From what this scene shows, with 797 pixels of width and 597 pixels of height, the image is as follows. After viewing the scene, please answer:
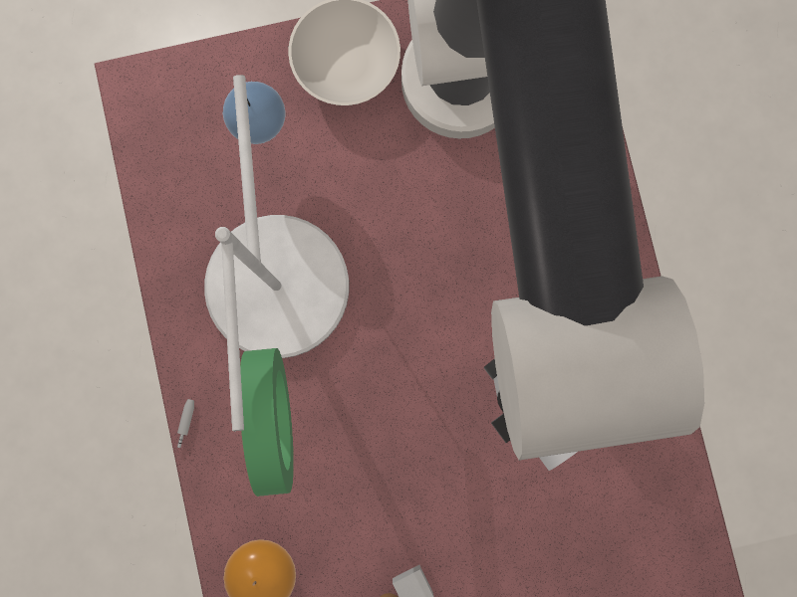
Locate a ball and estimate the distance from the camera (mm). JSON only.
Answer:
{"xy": [259, 112], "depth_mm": 933}

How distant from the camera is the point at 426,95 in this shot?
39.70 inches

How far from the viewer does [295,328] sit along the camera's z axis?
1.005m

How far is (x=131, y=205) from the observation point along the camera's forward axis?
3.385 feet

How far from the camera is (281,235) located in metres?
1.014

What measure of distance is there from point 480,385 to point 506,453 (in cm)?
7.3

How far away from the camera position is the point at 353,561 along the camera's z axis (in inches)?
39.15

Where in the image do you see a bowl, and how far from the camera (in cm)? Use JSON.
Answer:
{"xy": [344, 51], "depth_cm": 104.5}

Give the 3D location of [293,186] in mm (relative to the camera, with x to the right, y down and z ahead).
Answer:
(-109, -117, 1034)

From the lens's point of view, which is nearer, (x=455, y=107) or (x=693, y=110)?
(x=455, y=107)

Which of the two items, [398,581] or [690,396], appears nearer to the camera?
[690,396]

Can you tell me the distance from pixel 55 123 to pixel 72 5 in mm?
216

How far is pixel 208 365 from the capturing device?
1015mm

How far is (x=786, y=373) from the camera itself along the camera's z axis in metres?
1.689

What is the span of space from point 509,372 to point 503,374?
32 millimetres

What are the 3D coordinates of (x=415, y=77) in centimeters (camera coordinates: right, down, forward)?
(1.8, -22.5, 101.0)

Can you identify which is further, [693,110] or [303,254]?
[693,110]

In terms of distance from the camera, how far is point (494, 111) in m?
0.569

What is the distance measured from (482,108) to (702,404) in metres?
0.531
